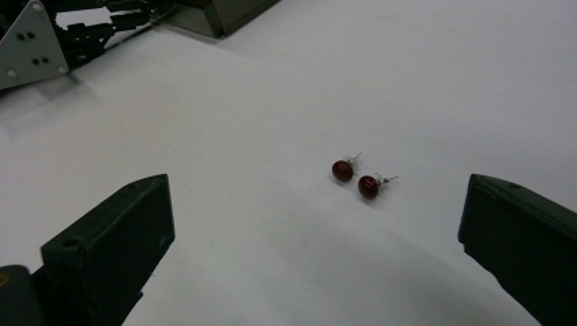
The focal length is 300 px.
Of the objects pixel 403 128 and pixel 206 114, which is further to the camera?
pixel 206 114

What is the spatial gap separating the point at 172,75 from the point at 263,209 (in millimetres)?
180

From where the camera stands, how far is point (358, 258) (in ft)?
0.42

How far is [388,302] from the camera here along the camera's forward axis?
11.4cm

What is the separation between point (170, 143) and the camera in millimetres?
206

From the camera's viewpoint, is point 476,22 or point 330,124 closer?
point 330,124

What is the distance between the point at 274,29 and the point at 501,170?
0.23 meters

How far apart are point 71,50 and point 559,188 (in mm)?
412

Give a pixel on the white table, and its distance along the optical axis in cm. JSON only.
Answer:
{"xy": [272, 102], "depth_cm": 21.0}

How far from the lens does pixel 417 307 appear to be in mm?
110

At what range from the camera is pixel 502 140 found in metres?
0.15

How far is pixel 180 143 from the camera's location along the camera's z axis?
0.667 feet

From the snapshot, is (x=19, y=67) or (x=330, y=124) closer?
(x=330, y=124)

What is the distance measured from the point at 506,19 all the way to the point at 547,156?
0.427 feet

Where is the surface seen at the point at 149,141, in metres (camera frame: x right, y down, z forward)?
(-0.100, -0.015, 0.213)

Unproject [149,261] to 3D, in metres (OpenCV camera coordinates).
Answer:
(-0.036, 0.025, 0.075)

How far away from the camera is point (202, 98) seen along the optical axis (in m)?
0.23

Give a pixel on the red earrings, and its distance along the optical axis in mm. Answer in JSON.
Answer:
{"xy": [369, 188], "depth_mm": 139}

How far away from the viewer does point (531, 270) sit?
6.5 centimetres
